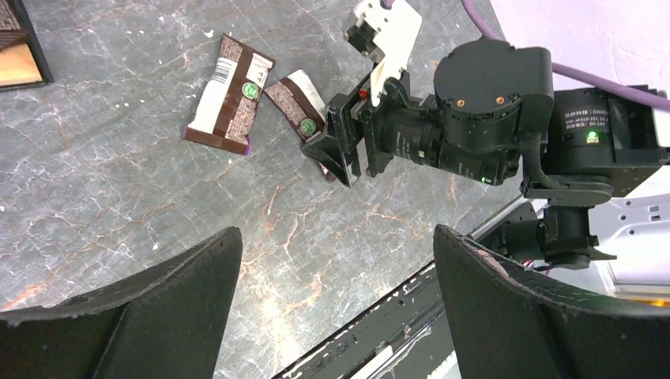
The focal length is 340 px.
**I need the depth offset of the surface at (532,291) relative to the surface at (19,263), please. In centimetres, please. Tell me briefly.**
-17.4 cm, approximately.

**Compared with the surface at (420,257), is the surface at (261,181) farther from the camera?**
no

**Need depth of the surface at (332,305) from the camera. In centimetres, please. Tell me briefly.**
It's roughly 37.6 cm from the lens.

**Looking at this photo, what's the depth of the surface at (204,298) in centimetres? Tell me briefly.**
Roughly 10.7 cm from the viewpoint.

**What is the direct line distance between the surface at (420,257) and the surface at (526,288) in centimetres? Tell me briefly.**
My estimate is 38.8 cm.

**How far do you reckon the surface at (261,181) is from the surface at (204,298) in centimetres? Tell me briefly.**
It comes to 26.1 cm.

